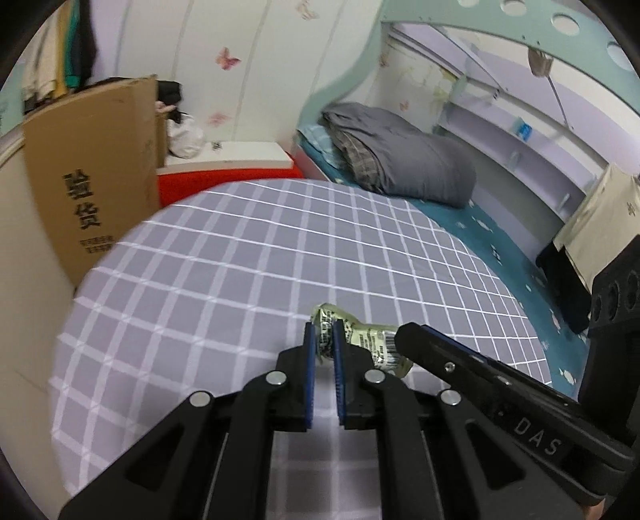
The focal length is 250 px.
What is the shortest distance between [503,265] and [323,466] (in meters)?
1.293

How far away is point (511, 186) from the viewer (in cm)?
123.2

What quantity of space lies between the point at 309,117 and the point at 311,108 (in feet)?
0.186

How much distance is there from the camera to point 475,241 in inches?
42.11

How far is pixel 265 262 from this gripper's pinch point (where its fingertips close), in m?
0.109

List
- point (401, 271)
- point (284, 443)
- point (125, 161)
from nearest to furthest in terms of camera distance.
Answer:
1. point (284, 443)
2. point (401, 271)
3. point (125, 161)

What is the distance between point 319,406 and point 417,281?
175mm

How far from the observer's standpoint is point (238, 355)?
6.02 inches

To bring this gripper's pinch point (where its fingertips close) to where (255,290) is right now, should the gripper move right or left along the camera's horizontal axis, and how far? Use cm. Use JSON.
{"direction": "left", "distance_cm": 5.4}

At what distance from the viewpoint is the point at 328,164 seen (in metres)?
1.151

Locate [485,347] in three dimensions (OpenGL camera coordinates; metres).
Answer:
(0.179, -0.087, -0.215)

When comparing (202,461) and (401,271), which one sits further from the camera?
(401,271)

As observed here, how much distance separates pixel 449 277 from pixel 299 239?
193 mm

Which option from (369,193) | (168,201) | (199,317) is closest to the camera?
(199,317)

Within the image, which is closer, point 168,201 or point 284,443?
point 284,443

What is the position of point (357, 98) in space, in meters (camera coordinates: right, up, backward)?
(0.223, 1.064, -1.277)

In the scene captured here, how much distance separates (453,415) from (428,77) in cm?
199.7

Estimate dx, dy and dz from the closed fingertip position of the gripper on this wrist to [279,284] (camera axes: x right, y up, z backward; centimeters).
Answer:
(-3.6, 2.1, -7.5)

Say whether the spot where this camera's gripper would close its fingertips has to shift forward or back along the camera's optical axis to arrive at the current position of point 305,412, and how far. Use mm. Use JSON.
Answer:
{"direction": "back", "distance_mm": 70}

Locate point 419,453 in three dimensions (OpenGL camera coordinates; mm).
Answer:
(22, -42, -40)

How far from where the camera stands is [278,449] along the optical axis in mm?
115

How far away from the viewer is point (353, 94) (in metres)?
1.248

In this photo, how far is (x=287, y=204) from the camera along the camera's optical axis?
294 mm

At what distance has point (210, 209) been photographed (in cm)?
25.1

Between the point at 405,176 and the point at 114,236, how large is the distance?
3.909ft

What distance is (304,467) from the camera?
0.363 feet

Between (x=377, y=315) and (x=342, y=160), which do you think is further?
(x=342, y=160)
